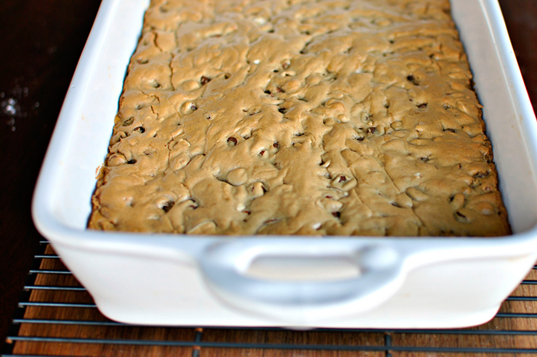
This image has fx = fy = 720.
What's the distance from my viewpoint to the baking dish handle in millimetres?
Looks like 326 mm.
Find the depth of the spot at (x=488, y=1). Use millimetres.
480 mm.
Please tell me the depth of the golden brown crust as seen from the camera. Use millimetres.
444 mm or so.
